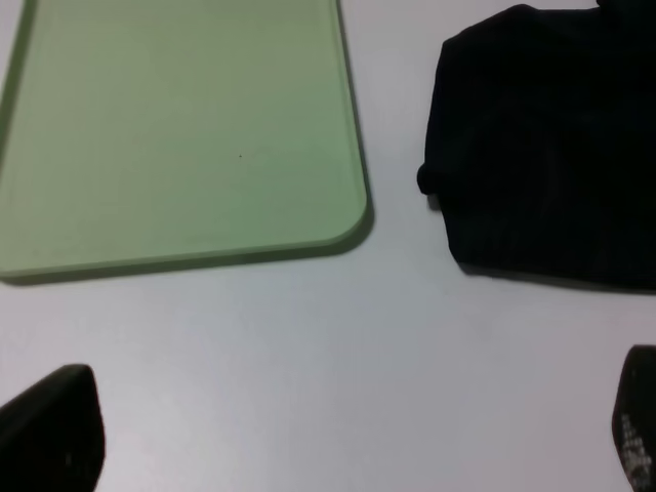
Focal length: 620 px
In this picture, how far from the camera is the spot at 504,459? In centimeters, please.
Roughly 33.8 centimeters from the viewpoint.
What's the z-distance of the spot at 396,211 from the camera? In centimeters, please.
About 42.1 centimeters.
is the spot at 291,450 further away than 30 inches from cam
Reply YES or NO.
NO
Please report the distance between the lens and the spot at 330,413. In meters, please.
0.352 meters or so.
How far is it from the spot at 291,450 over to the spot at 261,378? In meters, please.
roughly 0.044 meters
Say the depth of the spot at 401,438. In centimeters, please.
About 34.5 centimeters from the camera.
